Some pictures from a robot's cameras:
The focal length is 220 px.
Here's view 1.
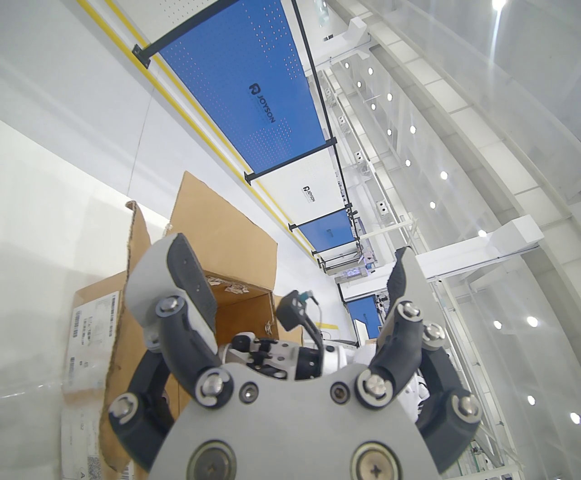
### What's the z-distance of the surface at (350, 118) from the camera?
765 cm

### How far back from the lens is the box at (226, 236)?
36 cm

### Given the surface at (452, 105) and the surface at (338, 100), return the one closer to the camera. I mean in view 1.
the surface at (452, 105)

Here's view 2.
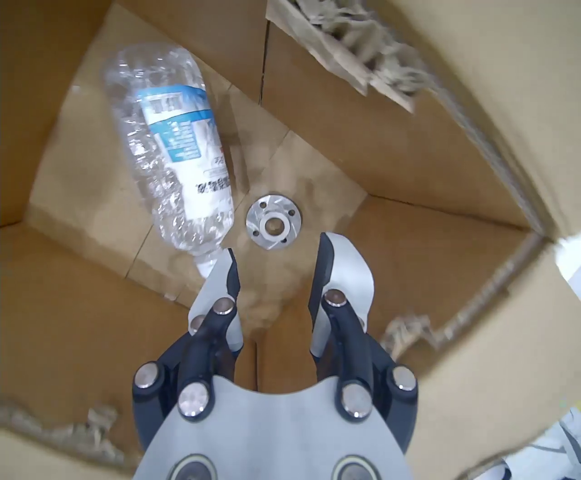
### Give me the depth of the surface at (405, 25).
6 cm

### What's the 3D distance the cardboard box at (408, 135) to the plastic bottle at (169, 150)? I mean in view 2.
15 cm

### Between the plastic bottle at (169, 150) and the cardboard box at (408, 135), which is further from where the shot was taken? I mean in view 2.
the plastic bottle

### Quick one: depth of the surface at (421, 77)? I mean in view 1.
601 cm

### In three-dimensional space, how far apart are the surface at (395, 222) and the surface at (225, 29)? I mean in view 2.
17 cm

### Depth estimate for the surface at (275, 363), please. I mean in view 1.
33 cm

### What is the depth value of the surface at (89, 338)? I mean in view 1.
27 cm

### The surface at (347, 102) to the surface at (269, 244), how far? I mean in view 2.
16 cm

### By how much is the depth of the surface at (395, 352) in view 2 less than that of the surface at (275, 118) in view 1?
194 cm

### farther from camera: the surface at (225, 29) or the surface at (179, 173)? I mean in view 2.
the surface at (179, 173)

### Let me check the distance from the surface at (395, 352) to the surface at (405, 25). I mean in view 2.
15 cm

